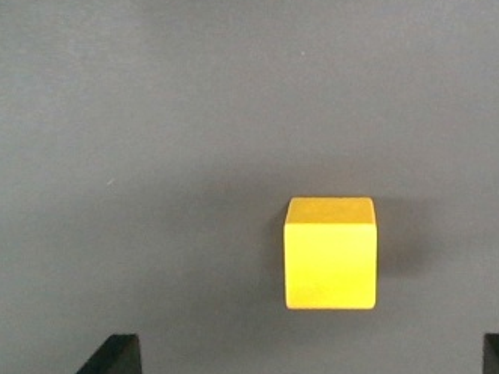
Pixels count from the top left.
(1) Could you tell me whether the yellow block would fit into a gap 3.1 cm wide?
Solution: no
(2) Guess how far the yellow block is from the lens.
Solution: 31.3 cm
